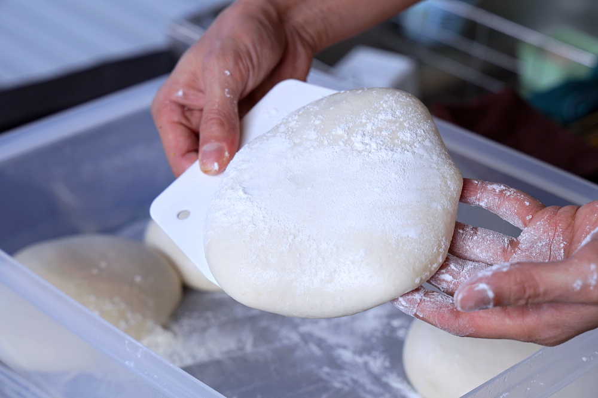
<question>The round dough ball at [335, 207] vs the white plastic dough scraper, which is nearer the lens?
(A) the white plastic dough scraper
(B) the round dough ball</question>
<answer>B</answer>
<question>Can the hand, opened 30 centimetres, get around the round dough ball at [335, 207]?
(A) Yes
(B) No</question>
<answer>A</answer>
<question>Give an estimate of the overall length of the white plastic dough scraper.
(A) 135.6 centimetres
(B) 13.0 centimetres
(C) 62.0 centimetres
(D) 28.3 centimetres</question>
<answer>B</answer>
